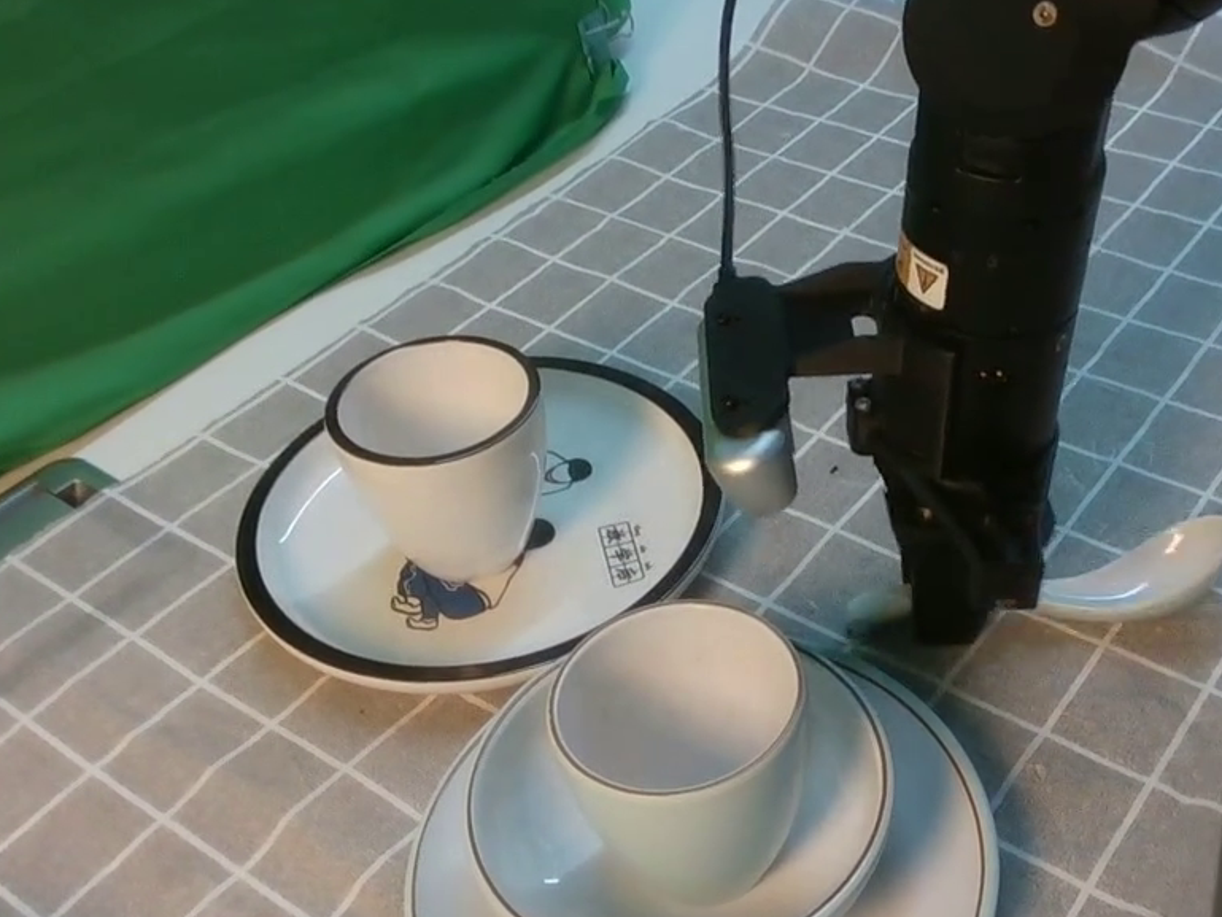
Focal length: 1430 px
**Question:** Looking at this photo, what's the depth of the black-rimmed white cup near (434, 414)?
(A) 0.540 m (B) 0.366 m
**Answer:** A

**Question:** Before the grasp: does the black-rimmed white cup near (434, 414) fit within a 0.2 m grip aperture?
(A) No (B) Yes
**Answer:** B

